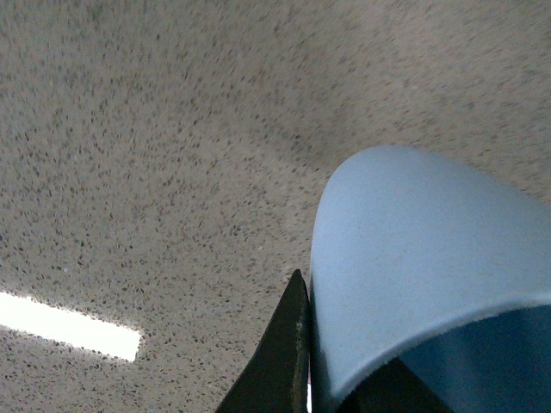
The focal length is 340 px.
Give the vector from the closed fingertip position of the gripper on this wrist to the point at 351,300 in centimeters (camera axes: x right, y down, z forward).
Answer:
(0.6, -0.4, -3.3)

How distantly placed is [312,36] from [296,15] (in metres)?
0.017

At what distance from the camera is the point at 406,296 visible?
0.199 ft

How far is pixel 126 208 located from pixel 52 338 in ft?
0.321

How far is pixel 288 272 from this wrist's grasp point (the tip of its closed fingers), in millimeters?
124

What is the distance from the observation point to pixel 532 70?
0.225m

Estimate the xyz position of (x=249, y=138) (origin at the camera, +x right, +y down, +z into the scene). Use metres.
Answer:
(-0.016, -0.047, 0.221)

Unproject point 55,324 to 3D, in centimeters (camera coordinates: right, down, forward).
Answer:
(-14.2, 7.4, 22.1)

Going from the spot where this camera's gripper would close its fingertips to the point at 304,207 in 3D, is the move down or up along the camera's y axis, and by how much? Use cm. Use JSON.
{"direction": "up", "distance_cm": 2.4}

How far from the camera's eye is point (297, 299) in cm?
8.2

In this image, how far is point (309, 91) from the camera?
0.726 feet

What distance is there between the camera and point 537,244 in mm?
61

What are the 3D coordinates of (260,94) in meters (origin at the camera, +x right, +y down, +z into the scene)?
(-0.009, -0.075, 0.220)

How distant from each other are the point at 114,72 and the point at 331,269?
20.4 centimetres

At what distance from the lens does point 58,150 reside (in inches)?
8.48

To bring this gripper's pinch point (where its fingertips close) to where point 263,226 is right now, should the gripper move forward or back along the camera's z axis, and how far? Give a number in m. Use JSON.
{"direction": "forward", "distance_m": 0.121}

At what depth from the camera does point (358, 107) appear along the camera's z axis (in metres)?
0.222

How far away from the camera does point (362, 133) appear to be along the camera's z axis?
0.732ft

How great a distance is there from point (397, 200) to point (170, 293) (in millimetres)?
179

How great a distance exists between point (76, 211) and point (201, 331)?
4.38 inches

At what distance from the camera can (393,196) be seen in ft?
0.283
